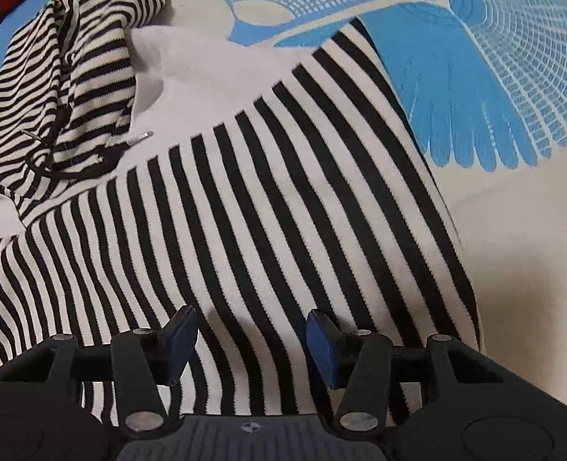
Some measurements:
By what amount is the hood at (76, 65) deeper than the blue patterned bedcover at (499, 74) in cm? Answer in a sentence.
Along the optical axis, the hood at (76, 65) lies beyond the blue patterned bedcover at (499, 74) by 5cm.
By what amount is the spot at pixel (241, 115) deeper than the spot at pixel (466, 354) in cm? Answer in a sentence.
Along the optical axis, the spot at pixel (241, 115) lies beyond the spot at pixel (466, 354) by 13cm.
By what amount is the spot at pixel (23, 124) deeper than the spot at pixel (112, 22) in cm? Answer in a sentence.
Along the optical axis, the spot at pixel (23, 124) lies beyond the spot at pixel (112, 22) by 7cm.
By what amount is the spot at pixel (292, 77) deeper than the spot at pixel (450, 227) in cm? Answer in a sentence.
Along the optical axis, the spot at pixel (292, 77) lies beyond the spot at pixel (450, 227) by 4cm.
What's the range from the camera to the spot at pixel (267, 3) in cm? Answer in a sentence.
The spot at pixel (267, 3) appears at a camera distance of 26cm.
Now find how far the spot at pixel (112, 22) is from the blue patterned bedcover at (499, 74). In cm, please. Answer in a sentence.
Measured in 3D, the distance from the blue patterned bedcover at (499, 74) to the spot at pixel (112, 22) is 27cm.
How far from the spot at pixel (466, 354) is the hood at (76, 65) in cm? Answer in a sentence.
Taking depth into account, the hood at (76, 65) and the spot at pixel (466, 354) are 31cm apart.
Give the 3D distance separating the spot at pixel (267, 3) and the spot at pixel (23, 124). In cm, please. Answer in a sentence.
Measured in 3D, the distance from the spot at pixel (267, 3) to the spot at pixel (23, 124) is 25cm.
